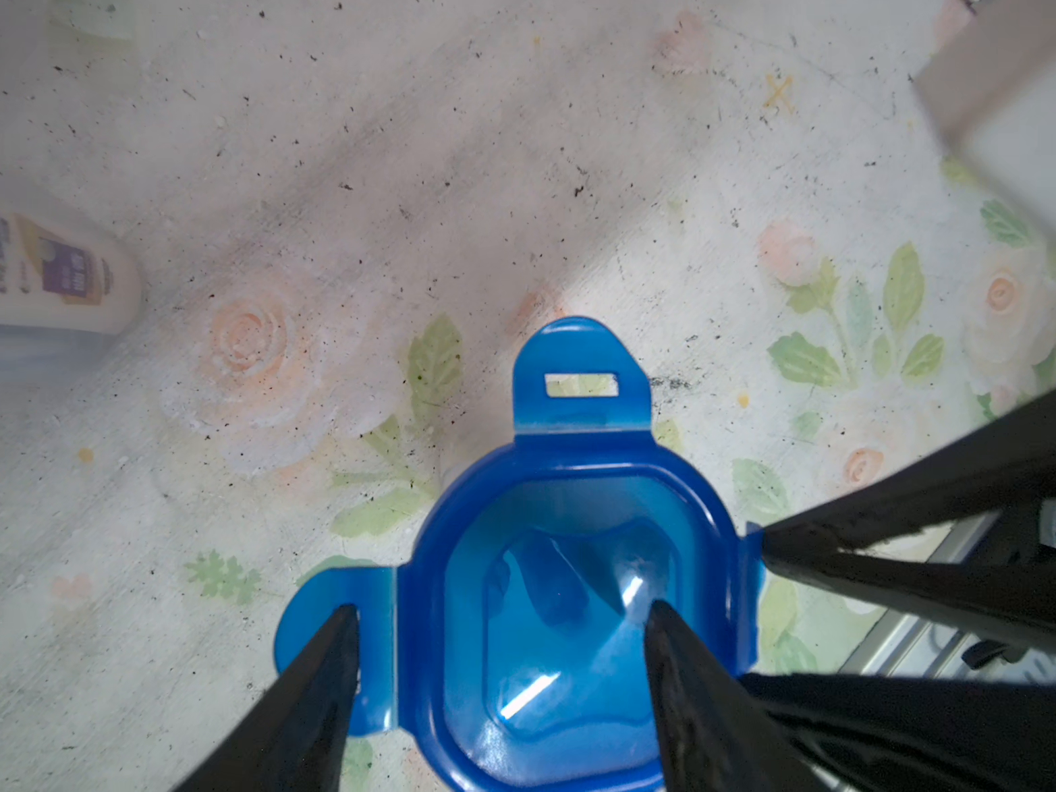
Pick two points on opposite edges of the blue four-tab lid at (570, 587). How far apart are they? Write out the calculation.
True size ≈ 8.1 cm
Edge pixels: (421, 750), (686, 462)
Size in pixels = √((686 - 421)² + (750 - 462)²) = 391 px
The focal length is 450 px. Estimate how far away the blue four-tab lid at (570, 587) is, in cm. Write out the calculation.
Distance = focal length × true size / size in pixels = 450 × 8.1 / 391 = 9.3 cm
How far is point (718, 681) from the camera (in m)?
0.072
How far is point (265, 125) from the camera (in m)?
0.225
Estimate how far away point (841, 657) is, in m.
0.292
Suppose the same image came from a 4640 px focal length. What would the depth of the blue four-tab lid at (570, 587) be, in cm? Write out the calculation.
Distance = focal length × true size / size in pixels = 4640 × 8.1 / 391 = 96.1 cm
